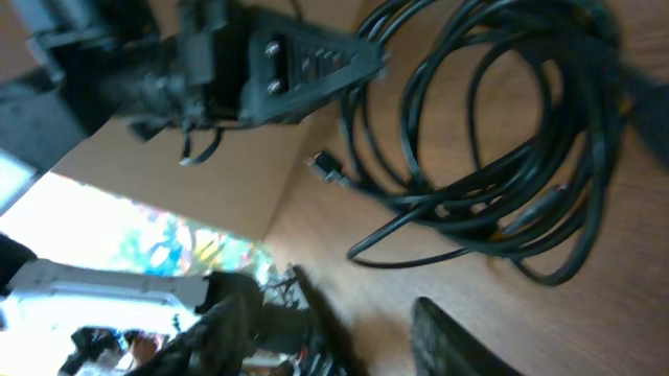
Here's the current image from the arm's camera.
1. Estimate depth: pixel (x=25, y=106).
Looks like 0.218m.
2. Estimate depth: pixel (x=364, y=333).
Looks like 0.392m.
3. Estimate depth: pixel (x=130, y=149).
Looks like 0.824m.
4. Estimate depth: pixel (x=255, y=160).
Looks like 0.956m.
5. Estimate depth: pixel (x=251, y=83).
Looks like 0.198m.
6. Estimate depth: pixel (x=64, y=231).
Looks like 2.158m.
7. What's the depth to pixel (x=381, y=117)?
The camera is 0.568m from pixel (x=381, y=117).
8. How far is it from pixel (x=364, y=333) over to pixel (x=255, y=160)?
Around 0.665m, point to point.
